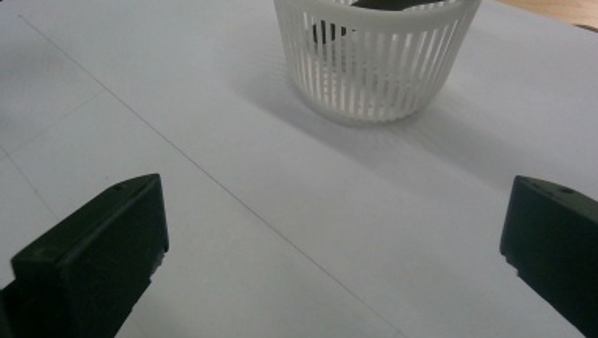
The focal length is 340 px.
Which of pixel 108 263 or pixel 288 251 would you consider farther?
pixel 288 251

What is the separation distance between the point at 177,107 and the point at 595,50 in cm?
34.4

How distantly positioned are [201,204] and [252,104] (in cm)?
9.4

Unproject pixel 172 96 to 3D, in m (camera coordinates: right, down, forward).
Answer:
(-0.108, -0.062, 0.291)

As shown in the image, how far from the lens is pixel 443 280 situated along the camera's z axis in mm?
189

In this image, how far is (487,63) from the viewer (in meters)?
0.275

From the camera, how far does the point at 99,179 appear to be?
25.2 centimetres

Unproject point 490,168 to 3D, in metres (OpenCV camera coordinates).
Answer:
(0.127, -0.001, 0.224)

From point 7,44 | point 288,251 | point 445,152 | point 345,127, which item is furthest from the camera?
point 7,44

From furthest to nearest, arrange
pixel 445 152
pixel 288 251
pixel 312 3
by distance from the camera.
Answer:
pixel 445 152
pixel 288 251
pixel 312 3

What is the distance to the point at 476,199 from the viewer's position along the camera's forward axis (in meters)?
0.213

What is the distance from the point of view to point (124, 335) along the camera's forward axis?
191 millimetres

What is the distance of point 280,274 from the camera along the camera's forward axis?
7.89 inches

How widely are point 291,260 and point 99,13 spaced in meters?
0.356

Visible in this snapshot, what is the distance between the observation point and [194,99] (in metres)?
0.287

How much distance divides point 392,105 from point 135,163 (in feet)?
0.631

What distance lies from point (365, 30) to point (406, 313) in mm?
154

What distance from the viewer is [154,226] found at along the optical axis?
0.276 feet

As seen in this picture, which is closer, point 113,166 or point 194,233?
point 194,233

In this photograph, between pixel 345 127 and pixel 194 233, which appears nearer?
pixel 194 233

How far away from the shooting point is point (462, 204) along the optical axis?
21.2 centimetres

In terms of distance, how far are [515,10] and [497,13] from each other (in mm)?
17

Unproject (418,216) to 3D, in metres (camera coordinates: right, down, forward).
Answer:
(0.074, 0.030, 0.211)
